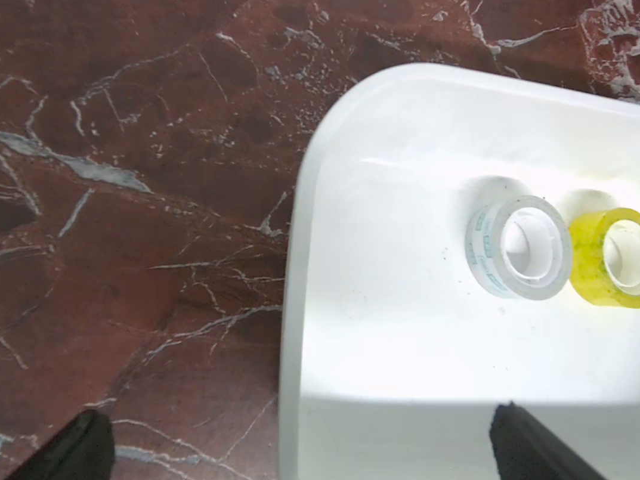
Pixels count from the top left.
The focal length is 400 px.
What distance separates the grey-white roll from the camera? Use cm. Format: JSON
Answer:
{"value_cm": 20.3}
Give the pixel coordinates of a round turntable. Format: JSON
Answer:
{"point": null}
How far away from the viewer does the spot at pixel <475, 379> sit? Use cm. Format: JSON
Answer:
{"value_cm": 20.7}
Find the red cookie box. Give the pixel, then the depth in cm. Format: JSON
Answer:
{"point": null, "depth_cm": null}
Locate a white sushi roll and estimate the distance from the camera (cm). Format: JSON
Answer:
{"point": null, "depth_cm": null}
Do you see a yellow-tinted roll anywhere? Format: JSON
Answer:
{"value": true}
